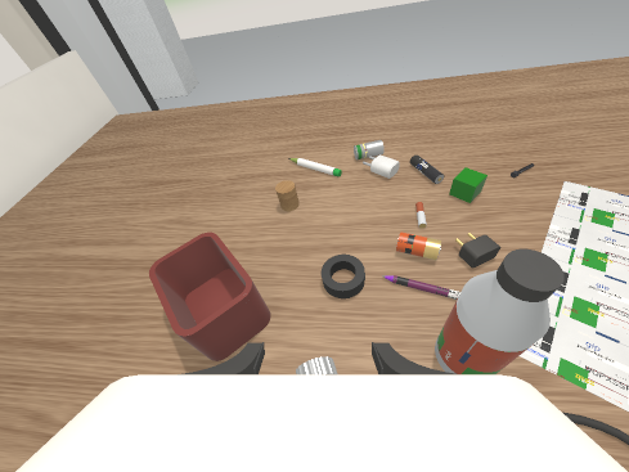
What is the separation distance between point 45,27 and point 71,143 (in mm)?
1770

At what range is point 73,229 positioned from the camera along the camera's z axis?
0.503m

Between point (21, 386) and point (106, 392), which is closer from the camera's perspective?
point (106, 392)

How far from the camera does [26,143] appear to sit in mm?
614

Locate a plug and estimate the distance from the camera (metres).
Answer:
(477, 250), 0.327 metres

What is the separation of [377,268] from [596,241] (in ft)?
0.871

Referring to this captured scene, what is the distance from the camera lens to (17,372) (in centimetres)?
33.3

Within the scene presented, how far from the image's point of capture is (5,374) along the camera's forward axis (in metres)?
0.333

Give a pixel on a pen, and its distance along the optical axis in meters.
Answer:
(423, 286), 0.323 meters

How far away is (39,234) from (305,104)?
0.617 m

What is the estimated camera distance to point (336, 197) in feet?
1.508

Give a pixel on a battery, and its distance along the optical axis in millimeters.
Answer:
(418, 246), 344 millimeters

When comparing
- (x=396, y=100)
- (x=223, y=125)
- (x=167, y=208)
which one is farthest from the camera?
(x=223, y=125)

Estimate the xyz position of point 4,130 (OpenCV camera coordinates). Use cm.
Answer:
(-64.4, -21.8, 57.6)

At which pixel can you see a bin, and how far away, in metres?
[206,293], 0.366 metres

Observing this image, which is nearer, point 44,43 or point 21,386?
point 21,386

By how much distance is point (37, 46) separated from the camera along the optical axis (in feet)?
5.257

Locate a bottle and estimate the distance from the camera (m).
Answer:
(499,314), 0.179 m

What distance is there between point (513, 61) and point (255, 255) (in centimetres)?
265.2

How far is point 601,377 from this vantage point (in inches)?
9.83

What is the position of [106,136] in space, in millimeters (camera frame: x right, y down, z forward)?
(-563, -267, 751)

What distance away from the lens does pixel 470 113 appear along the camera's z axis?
57.0 cm
